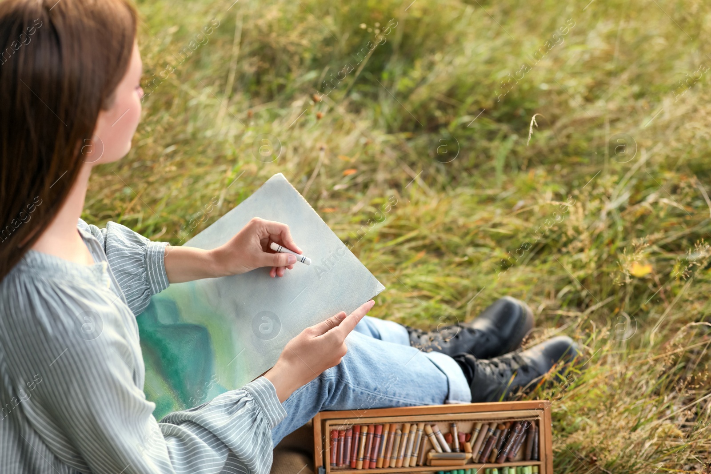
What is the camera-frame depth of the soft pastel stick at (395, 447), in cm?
128.1
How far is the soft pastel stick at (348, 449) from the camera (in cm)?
126.0
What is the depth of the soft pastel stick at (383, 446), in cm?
127.0
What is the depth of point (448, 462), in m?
1.275
